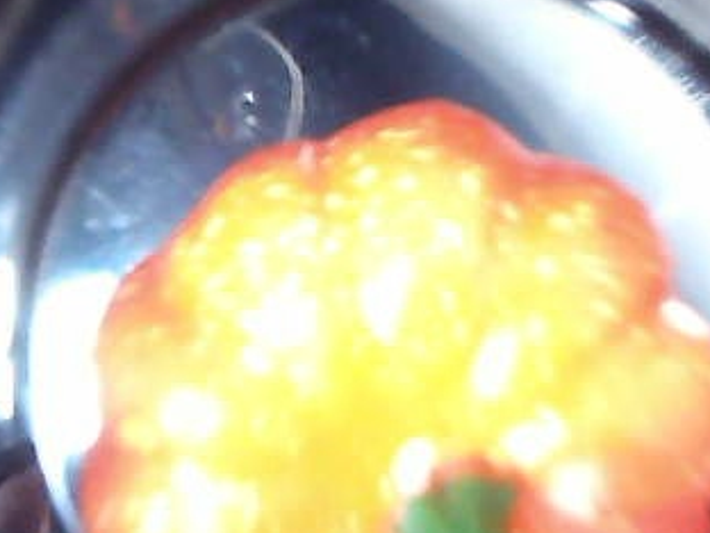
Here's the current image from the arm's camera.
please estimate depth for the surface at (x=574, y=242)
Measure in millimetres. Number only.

102

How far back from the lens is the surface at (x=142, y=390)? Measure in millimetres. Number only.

104

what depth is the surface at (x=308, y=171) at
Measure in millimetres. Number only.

107

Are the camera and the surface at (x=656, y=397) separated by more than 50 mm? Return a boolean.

True

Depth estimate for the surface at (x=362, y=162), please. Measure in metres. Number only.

0.10

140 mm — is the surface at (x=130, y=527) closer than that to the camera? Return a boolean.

True

